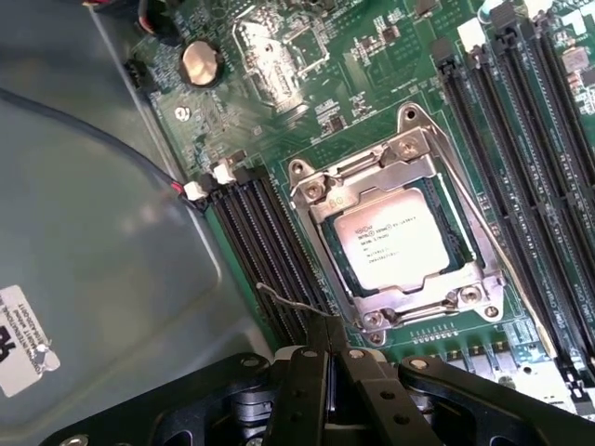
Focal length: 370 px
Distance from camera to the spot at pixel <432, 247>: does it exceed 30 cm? nope
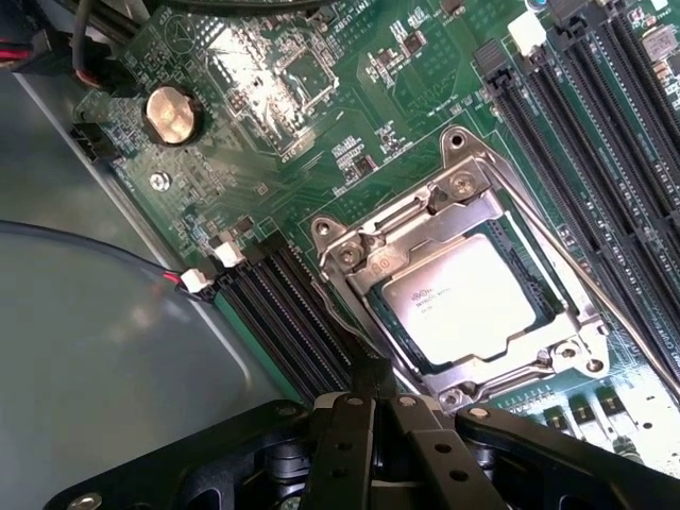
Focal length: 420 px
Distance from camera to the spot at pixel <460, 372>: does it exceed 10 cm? yep
